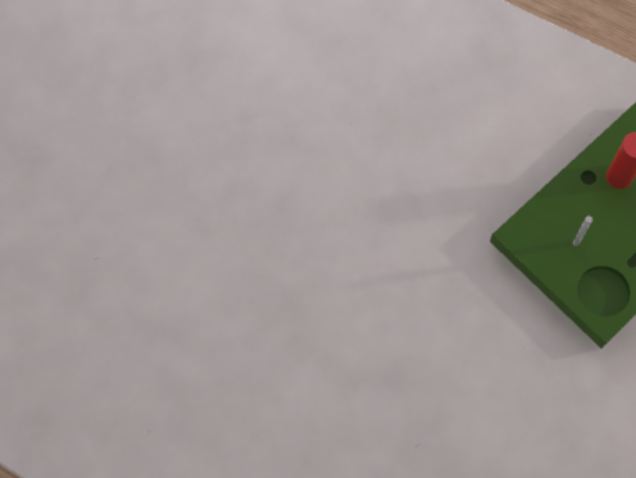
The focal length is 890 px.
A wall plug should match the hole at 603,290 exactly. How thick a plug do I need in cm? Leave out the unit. 4.3
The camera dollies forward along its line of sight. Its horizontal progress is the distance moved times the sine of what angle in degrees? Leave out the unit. 21
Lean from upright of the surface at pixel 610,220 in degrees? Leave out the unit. 90
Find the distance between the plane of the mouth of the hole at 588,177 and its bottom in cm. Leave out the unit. 0.8
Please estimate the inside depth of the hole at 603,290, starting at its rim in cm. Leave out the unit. 0.9
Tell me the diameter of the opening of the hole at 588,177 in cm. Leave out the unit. 1.3
